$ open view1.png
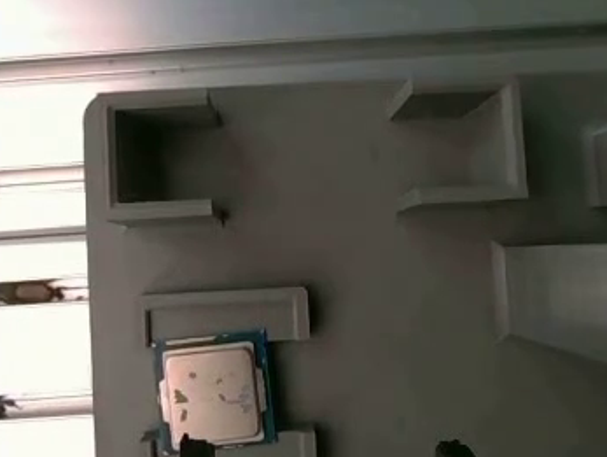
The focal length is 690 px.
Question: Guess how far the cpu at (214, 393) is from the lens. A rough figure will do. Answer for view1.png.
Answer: Approx. 9 inches.

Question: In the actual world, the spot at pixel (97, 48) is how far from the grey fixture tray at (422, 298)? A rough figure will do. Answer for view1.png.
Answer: Approx. 6 inches.

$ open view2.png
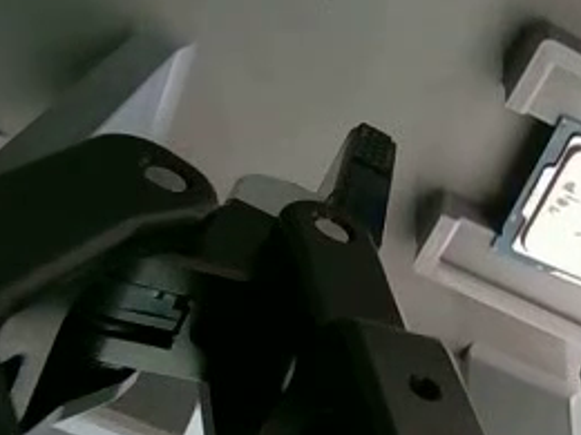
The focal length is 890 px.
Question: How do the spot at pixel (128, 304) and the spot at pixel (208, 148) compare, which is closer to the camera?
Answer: The spot at pixel (128, 304).

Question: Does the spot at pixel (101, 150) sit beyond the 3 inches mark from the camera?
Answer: Yes.

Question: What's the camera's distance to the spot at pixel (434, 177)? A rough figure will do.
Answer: Approx. 8 inches.

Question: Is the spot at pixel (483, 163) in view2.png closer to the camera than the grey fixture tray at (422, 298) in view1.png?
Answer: Yes.

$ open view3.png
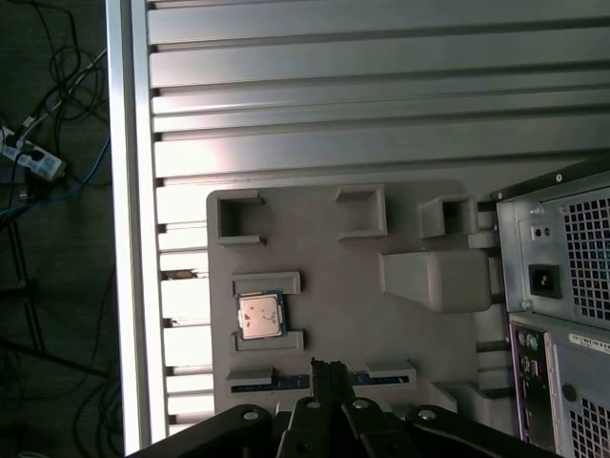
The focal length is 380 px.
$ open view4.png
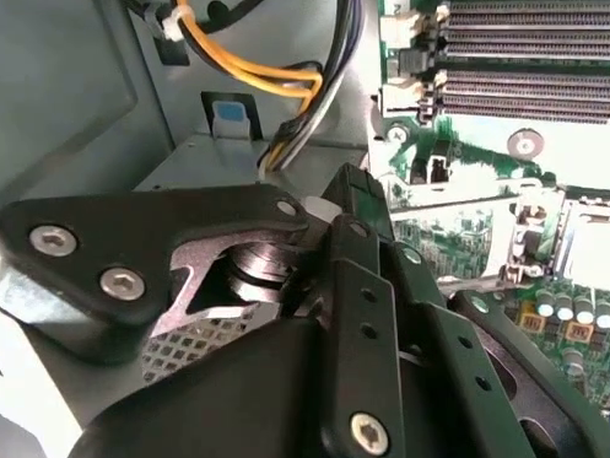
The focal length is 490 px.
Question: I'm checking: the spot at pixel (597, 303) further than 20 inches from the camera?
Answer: No.

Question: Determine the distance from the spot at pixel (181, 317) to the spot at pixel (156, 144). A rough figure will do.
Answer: Approx. 6 inches.

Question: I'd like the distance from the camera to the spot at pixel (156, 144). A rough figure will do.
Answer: Approx. 9 inches.

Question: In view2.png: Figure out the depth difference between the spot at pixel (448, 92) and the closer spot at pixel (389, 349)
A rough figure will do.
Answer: Approx. 4 inches.

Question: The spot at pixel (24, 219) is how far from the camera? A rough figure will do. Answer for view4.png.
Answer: Approx. 3 inches.

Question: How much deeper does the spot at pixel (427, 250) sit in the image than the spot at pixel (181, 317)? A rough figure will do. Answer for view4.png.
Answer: Approx. 4 inches.

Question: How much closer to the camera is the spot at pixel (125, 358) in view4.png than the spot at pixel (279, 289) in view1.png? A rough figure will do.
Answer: 6 inches.

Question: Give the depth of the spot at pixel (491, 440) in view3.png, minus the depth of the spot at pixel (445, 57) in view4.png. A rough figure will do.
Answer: -2 inches.

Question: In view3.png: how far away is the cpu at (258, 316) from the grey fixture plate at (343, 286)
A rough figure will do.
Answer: Approx. 3 inches.

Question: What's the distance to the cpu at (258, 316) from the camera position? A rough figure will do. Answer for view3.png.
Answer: Approx. 12 inches.

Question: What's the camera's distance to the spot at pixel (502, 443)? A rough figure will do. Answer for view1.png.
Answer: Approx. 10 inches.

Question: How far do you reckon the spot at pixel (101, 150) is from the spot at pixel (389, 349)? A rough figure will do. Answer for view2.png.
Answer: Approx. 2 inches.

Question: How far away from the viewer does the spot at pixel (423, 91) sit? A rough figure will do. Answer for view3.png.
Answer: Approx. 13 inches.

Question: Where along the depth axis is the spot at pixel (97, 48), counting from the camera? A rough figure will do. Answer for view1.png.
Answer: Approx. 10 inches.

